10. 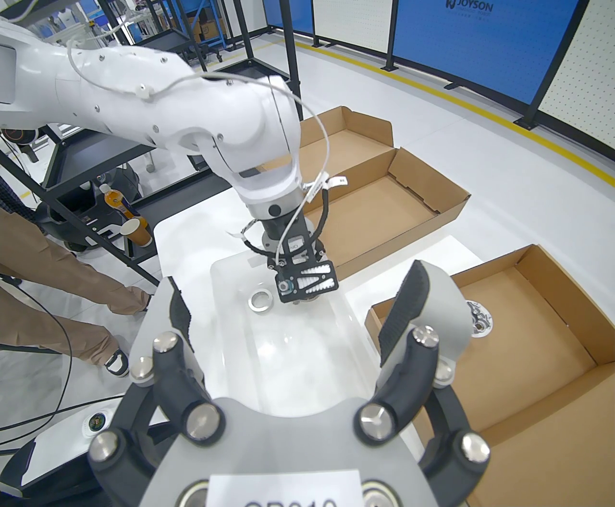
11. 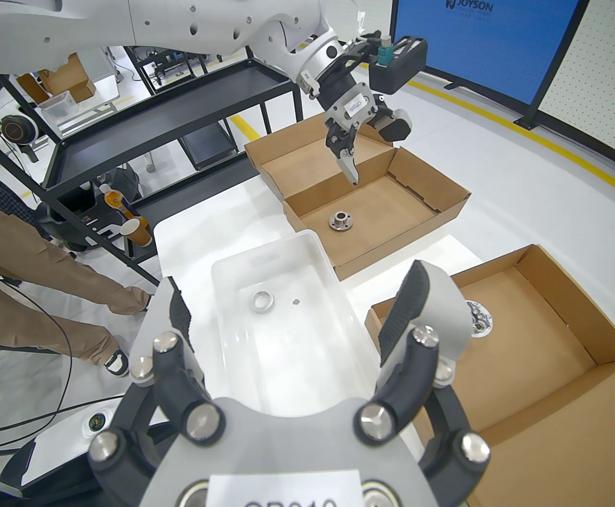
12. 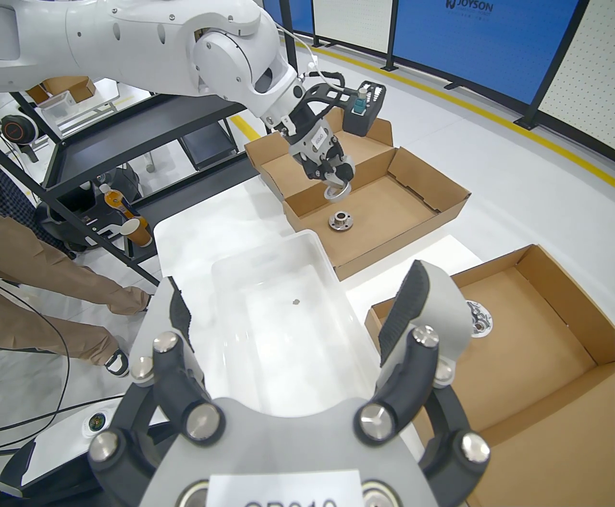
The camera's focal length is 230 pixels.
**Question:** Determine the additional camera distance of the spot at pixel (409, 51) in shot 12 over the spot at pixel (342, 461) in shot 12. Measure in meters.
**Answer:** My estimate is 1.737 m.

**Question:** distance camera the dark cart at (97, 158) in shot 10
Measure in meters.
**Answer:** About 0.644 m.

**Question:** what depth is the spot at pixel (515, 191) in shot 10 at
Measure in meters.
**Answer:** Estimated at 1.149 m.

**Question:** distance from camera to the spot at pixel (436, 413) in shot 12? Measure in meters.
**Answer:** About 0.074 m from the camera.

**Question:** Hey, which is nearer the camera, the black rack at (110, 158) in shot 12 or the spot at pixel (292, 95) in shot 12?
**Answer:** The spot at pixel (292, 95) in shot 12, it seems.

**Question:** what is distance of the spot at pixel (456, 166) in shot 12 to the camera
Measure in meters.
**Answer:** About 1.293 m from the camera.

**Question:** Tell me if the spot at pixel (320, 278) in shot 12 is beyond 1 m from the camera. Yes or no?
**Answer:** no

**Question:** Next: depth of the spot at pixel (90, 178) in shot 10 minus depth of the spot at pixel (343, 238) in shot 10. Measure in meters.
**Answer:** The spot at pixel (90, 178) in shot 10 is 0.123 m farther back.

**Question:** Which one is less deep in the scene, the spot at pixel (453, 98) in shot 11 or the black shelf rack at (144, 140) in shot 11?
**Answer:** The black shelf rack at (144, 140) in shot 11, it seems.

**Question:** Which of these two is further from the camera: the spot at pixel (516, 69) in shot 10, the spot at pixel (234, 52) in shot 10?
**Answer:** I think the spot at pixel (234, 52) in shot 10.

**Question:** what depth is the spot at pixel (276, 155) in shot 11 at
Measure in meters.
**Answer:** 0.658 m, roughly.

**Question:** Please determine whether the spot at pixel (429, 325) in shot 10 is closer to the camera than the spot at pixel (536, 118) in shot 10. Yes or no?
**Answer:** yes

